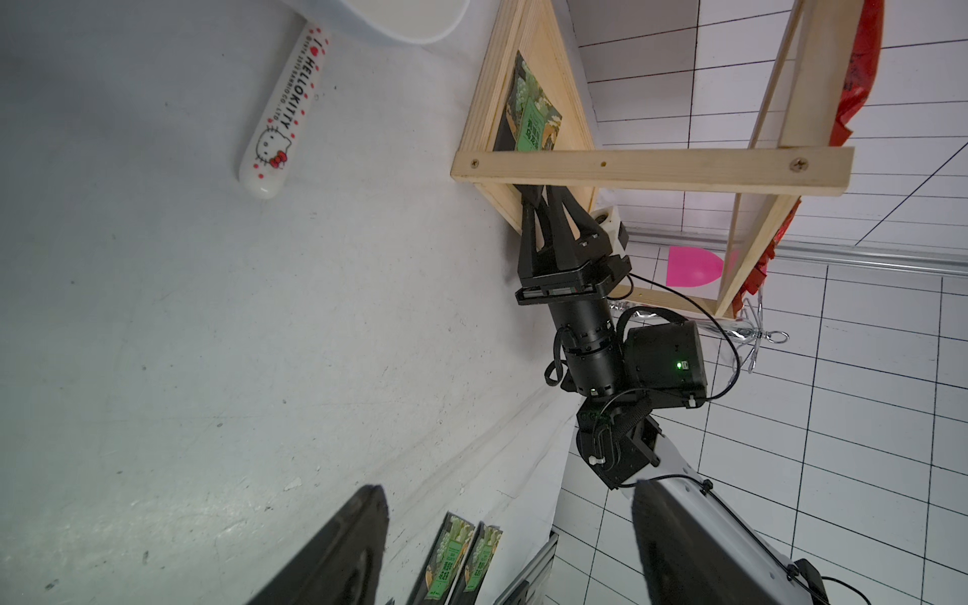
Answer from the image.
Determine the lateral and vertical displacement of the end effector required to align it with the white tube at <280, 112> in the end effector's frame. Go 3.9 in to the left and 3.6 in up.
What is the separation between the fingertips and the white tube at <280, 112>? It measures 6.8 in.
